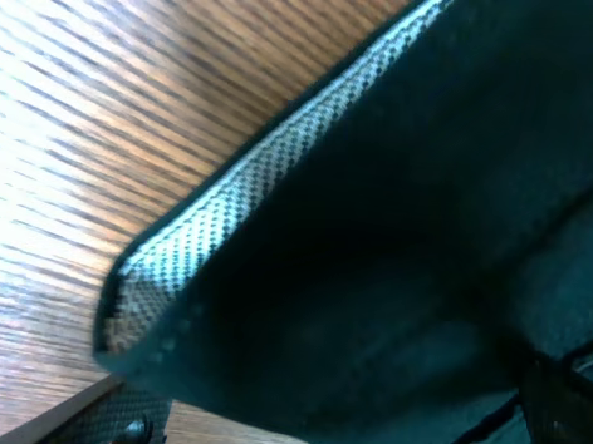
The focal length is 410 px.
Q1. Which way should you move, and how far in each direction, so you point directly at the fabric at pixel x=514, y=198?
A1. The offset is 1.5 inches right and 1.5 inches up.

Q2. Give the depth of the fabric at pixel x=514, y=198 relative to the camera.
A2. Roughly 3.6 inches.

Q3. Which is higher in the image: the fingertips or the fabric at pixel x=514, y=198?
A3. The fabric at pixel x=514, y=198 is higher in the image.

